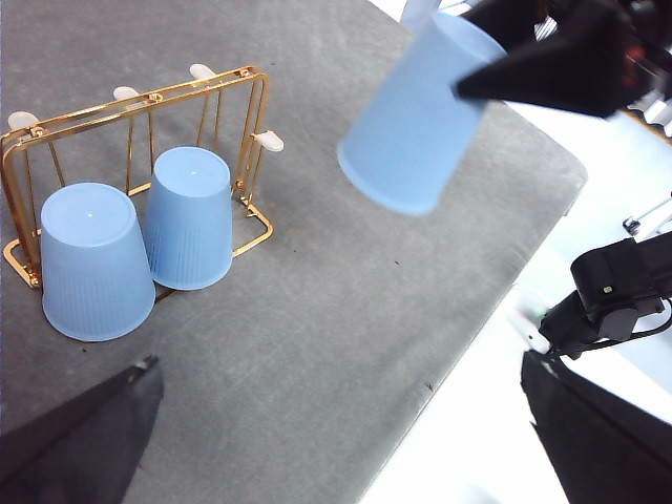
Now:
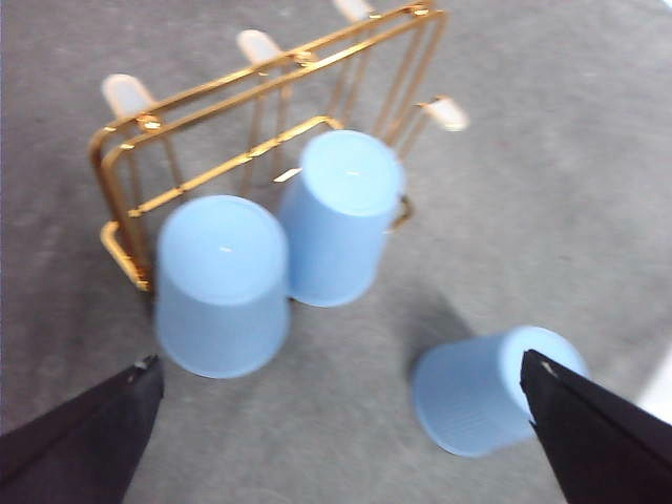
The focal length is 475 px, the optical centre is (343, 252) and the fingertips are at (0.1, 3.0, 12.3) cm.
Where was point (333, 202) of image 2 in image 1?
[178, 189]
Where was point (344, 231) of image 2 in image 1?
[191, 213]
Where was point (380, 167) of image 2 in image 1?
[216, 168]
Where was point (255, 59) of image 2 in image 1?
[123, 100]
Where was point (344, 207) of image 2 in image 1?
[188, 192]
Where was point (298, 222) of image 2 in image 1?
[156, 214]
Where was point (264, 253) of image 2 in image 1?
[119, 216]
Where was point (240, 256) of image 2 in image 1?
[100, 217]
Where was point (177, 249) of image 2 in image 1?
[53, 213]
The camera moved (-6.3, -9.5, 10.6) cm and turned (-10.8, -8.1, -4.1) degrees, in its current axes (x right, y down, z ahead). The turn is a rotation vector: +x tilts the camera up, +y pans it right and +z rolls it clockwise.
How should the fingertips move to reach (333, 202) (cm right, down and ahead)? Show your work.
In image 1: (178, 189)
Lens distortion: small
Without the rotation = (178, 189) rotated by (10.8, 8.1, 4.1) degrees = (253, 89)
Disparity in y = 89 - 202 = -113 px
Pixels from centre = 89 - 252 = -163 px
Depth = (focal length * move down - pixels from centre * move ahead) / disparity = (475 * (-9.5) - (-163) * 10.6) / (-113) = (-4512.5 - (-1727.8)) / (-113) = -2784.7 / (-113) = 24.6 cm
Right of the camera = (x - centre x) * depth / focal length = (333 - 343) * 24.6 / 475 = -0.5 cm
Down from the camera = (y - centre y) * depth / focal length = (202 - 252) * 24.6 / 475 = -2.6 cm
Offset = (right, down, depth) - fingertips = (-0.5, -2.6, 24.6) - (0.1, 3.0, 12.3) = (-0.6, -5.6, 12.3) cm
Between the fingers? no
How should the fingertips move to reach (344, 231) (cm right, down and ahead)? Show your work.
In image 1: (191, 213)
Lens distortion: small
Without the rotation = (191, 213) rotated by (10.8, 8.1, 4.1) degrees = (265, 115)
Disparity in y = 115 - 231 = -116 px
Pixels from centre = 115 - 252 = -137 px
Depth = (focal length * move down - pixels from centre * move ahead) / disparity = (475 * (-9.5) - (-137) * 10.6) / (-116) = (-4512.5 - (-1452.2)) / (-116) = -3060.3 / (-116) = 26.4 cm
Right of the camera = (x - centre x) * depth / focal length = (344 - 343) * 26.4 / 475 = 0.1 cm
Down from the camera = (y - centre y) * depth / focal length = (231 - 252) * 26.4 / 475 = -1.2 cm
Offset = (right, down, depth) - fingertips = (0.1, -1.2, 26.4) - (0.1, 3.0, 12.3) = (0.0, -4.2, 14.1) cm
Between the fingers? no
